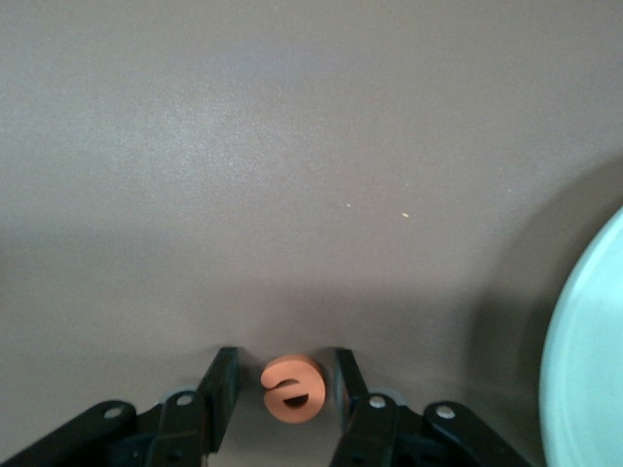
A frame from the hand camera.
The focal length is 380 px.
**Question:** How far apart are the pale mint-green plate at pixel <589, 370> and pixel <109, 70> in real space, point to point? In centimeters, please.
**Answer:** around 22.7 centimeters

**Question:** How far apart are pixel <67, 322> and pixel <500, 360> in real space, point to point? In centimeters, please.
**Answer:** around 18.1 centimeters

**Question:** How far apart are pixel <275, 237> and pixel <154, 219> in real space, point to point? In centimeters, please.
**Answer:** around 5.2 centimeters

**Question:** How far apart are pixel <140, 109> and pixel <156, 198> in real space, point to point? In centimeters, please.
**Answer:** around 3.8 centimeters

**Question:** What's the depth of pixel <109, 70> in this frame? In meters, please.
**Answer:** around 0.157 meters

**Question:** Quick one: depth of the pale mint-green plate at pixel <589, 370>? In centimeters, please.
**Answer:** around 14.2 centimeters

